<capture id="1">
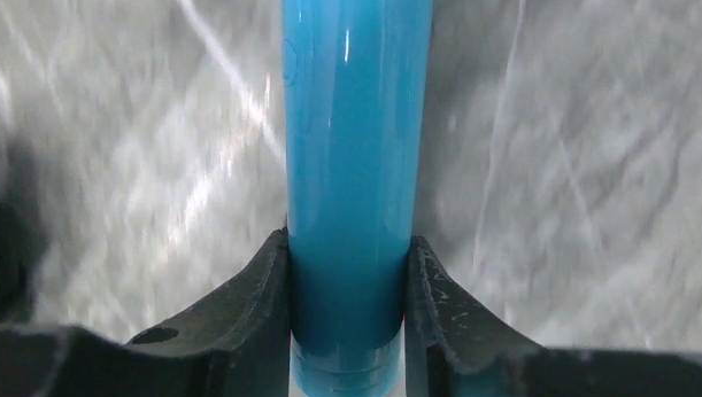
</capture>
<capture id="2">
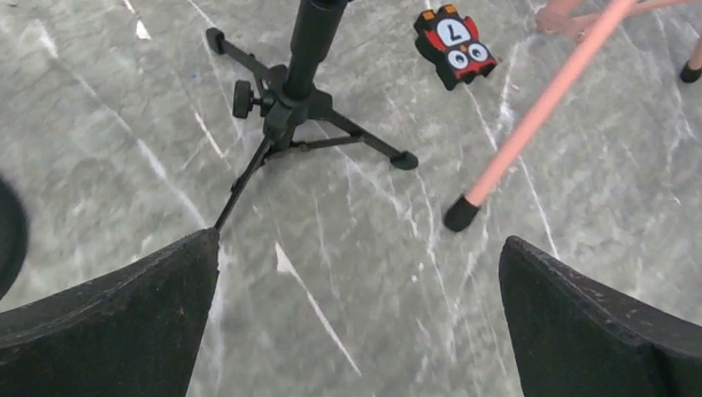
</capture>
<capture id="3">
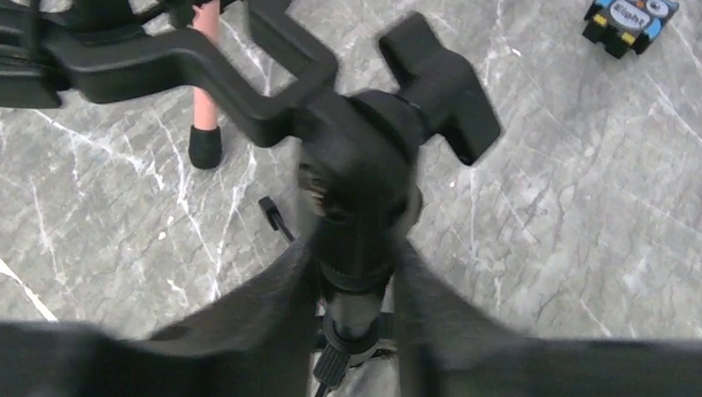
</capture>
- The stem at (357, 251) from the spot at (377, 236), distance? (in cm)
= 0.6
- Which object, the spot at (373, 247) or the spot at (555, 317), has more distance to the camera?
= spot at (555, 317)
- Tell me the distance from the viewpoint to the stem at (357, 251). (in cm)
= 11.3
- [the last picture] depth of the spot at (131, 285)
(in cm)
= 28.6
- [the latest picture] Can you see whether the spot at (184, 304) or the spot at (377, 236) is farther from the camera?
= spot at (184, 304)
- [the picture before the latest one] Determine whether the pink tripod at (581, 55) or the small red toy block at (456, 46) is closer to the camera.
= pink tripod
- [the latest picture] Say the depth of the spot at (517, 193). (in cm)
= 31.5
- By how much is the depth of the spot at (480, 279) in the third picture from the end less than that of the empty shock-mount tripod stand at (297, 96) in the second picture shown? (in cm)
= 10.8
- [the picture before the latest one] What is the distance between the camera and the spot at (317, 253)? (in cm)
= 33.7
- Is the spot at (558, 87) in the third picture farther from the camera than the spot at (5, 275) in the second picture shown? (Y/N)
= Y
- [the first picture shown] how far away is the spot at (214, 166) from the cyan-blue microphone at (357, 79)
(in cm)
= 6.4
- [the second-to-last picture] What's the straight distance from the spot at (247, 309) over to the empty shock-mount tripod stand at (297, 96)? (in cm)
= 13.6
